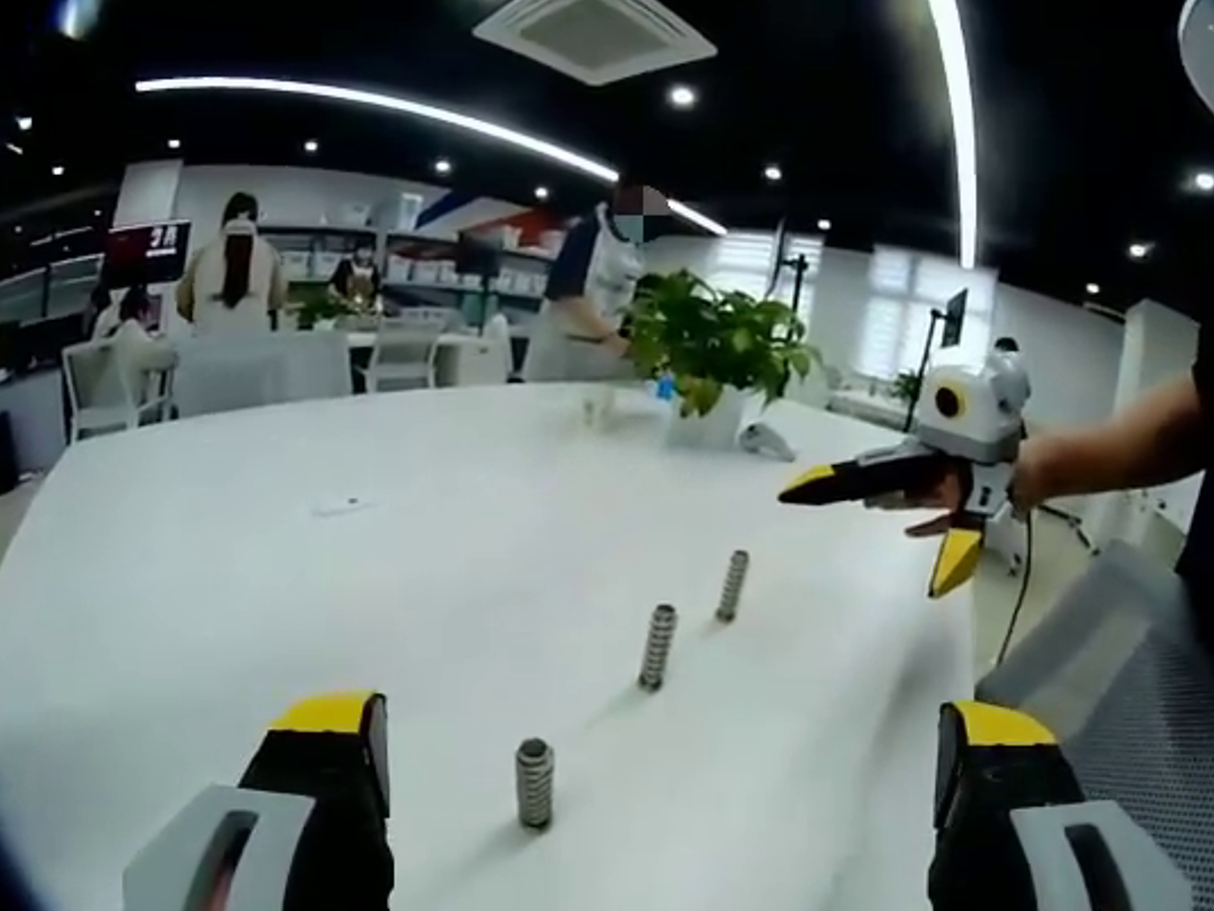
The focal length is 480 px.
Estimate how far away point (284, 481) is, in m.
0.440
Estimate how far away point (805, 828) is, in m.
0.187
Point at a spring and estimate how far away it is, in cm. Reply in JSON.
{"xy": [662, 624], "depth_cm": 26.3}
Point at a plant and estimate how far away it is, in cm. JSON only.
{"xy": [700, 334], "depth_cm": 83.6}
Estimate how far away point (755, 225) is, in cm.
491.1
